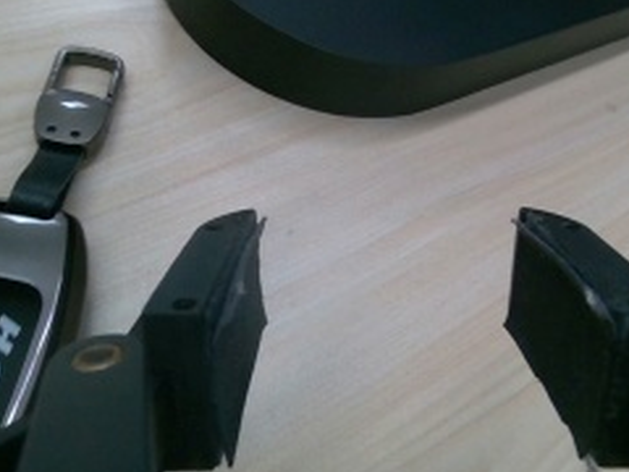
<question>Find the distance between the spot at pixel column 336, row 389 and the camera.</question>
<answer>Around 16.5 cm.</answer>
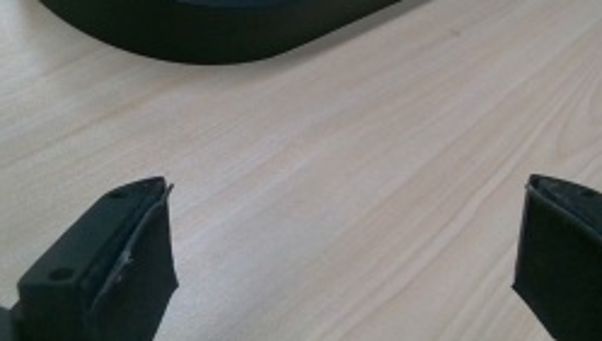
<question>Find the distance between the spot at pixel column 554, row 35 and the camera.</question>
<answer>Around 30.2 cm.</answer>
